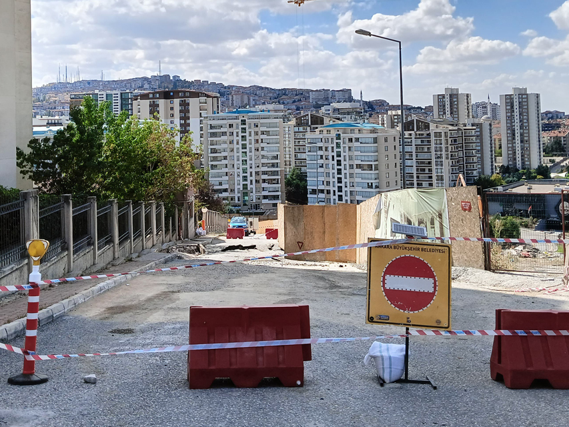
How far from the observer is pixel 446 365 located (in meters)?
7.71

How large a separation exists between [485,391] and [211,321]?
269 centimetres

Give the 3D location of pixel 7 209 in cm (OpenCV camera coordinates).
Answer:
(-512, -8, 1257)

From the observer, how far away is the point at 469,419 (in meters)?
5.95

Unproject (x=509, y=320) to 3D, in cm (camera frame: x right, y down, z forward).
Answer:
(218, 104, 692)

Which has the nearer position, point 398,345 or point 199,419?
point 199,419

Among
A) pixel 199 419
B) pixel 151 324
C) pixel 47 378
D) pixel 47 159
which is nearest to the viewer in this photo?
pixel 199 419

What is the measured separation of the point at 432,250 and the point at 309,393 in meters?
1.89

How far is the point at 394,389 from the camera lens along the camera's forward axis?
676cm

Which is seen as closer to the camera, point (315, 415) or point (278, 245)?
point (315, 415)

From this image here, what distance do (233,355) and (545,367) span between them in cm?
297

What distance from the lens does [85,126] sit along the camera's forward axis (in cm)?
2561

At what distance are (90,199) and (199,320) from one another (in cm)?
1237

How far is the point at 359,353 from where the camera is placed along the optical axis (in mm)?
8151

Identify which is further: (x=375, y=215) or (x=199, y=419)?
(x=375, y=215)

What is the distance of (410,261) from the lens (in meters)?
7.09

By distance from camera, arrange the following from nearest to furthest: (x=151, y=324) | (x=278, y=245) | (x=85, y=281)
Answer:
1. (x=151, y=324)
2. (x=85, y=281)
3. (x=278, y=245)

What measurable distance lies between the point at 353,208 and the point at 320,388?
54.6 ft

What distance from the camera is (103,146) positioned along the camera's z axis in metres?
25.8

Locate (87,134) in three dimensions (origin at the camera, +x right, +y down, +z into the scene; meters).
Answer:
(-7.08, -2.85, 24.64)

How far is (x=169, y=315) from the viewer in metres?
10.5

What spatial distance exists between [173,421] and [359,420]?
1543 mm

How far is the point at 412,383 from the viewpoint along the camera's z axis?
22.8 ft
